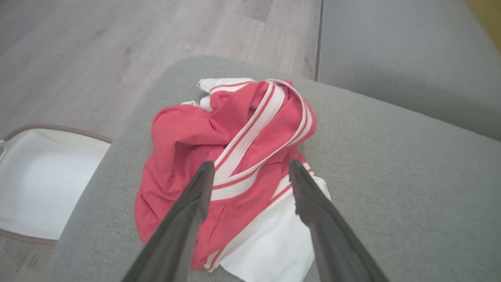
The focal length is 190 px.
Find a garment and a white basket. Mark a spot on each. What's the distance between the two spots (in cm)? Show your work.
Garment: pixel (235, 149), depth ≈ 18.5 cm
White basket: pixel (39, 176), depth ≈ 42.7 cm
Offset in the image plane ≈ 49.0 cm
Depth offset = 42.7 - 18.5 = 24.2 cm
Total distance = √(offset in the image plane² + depth offset²) = √(49.0² + 24.2²) = 54.7 cm
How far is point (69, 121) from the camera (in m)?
0.590
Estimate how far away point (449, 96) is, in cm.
45.4
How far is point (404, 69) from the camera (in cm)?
44.6
